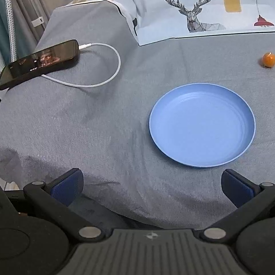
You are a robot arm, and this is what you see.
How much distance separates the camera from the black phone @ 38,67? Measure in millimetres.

318 mm

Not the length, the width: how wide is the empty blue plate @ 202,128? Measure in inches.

8.0 in

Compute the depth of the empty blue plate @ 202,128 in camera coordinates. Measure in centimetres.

39.9 cm

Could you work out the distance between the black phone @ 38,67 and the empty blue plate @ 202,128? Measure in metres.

0.320 m

